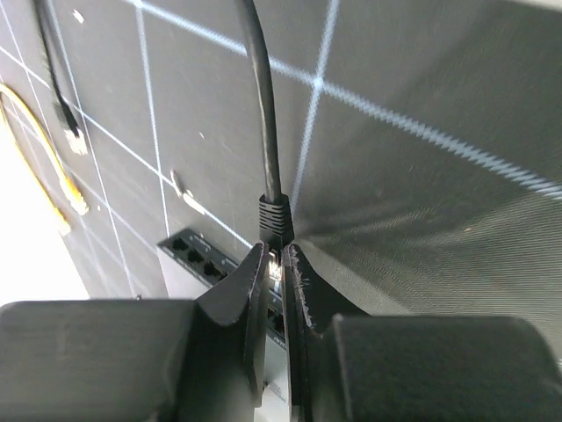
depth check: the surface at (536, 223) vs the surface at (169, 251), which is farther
The surface at (169, 251)

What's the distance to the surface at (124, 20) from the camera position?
17.8cm

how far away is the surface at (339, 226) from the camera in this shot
14.2cm

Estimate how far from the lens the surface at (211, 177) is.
19.0cm

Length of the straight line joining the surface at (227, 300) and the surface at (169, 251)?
14.5cm

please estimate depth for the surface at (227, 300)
8.5cm

